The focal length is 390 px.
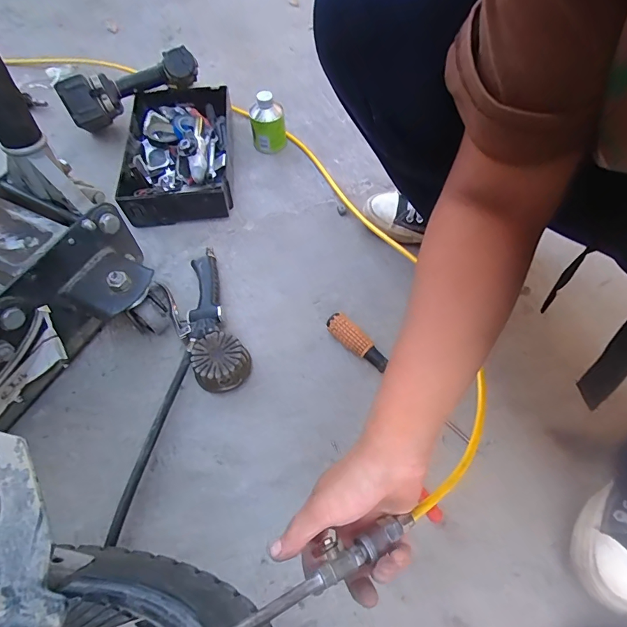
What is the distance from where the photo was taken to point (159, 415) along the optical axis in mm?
481

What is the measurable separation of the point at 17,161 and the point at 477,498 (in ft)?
2.161

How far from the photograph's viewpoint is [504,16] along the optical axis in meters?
0.200

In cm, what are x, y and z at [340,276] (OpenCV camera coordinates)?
(4.2, -5.9, 62.0)

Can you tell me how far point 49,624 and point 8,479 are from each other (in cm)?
6.8

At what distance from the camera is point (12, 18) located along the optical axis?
33.47 inches

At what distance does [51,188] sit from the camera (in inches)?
19.23

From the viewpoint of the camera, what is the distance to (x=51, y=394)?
0.513 meters

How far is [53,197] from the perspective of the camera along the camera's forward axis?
496 mm

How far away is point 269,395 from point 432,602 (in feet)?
0.946

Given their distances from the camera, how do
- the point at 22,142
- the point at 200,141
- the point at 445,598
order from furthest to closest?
the point at 200,141, the point at 22,142, the point at 445,598

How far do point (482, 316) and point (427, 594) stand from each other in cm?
30.9

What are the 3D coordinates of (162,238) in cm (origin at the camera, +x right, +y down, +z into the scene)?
(-25.8, -12.8, 67.3)

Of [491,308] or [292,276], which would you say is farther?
[292,276]

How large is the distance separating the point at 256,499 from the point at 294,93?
2.612ft

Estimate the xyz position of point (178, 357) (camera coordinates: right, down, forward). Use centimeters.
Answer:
(-18.6, 6.0, 54.4)

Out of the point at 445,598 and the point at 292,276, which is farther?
the point at 292,276

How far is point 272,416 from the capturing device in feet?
1.679

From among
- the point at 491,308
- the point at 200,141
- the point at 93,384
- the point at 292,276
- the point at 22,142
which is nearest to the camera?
the point at 491,308

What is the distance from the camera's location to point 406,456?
0.295 meters

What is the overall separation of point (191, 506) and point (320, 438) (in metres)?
0.166

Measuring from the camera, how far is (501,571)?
0.423 m

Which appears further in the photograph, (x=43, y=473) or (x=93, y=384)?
(x=93, y=384)
